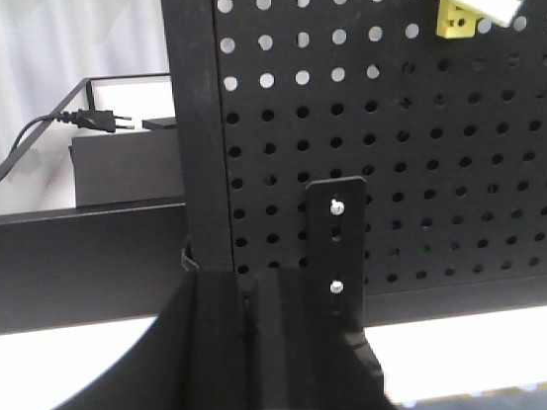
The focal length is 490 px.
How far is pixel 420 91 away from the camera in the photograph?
8.77 inches

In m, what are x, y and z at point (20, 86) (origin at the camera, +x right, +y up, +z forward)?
(-0.460, 0.216, 0.862)

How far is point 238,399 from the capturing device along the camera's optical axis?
7.3 centimetres

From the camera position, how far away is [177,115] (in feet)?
0.69

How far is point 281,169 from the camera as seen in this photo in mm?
229

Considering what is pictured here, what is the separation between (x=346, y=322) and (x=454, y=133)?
4.46 inches

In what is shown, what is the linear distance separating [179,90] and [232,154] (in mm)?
39

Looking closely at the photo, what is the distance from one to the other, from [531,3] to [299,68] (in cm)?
10.3

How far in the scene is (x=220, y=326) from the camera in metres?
0.09

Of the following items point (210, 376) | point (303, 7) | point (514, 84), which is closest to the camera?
point (210, 376)

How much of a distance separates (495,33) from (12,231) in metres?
0.25

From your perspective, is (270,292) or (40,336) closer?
(270,292)

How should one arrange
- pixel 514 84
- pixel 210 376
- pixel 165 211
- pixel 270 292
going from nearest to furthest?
1. pixel 210 376
2. pixel 270 292
3. pixel 514 84
4. pixel 165 211

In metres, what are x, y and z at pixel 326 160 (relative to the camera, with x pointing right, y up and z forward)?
(0.025, 0.021, 0.231)

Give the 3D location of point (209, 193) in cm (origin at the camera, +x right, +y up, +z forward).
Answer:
(-3.0, 0.6, 22.9)

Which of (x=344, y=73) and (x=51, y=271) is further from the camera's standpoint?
(x=51, y=271)

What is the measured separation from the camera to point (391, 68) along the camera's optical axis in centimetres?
21.6

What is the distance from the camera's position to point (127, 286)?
0.28 m

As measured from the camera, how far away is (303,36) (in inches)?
8.03

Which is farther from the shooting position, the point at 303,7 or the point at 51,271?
the point at 51,271

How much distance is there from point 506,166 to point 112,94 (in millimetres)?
506

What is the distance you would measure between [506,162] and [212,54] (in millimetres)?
152

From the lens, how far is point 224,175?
226mm
